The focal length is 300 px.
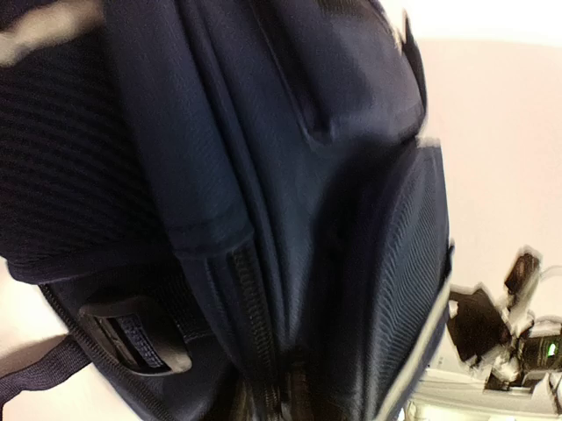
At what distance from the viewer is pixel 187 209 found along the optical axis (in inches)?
3.04

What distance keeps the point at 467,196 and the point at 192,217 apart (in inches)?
30.67

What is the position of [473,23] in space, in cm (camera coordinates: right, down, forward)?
(49.1, -44.6, 52.5)

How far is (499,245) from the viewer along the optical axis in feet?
2.02

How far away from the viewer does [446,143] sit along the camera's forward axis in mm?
679

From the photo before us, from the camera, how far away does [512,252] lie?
594mm

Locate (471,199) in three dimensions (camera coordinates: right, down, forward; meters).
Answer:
(0.507, -0.014, 0.651)

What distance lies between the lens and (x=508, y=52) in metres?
0.55

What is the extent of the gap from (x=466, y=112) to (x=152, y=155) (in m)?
0.81

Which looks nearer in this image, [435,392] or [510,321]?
[510,321]

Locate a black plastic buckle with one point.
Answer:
(132, 335)

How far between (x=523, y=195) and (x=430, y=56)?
0.44 metres

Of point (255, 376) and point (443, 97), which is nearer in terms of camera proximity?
point (255, 376)

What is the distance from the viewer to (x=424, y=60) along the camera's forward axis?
68.4 cm

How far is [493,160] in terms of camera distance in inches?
24.13

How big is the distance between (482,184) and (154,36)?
79.8cm

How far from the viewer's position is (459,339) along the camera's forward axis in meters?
0.27

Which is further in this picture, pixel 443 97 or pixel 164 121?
pixel 443 97
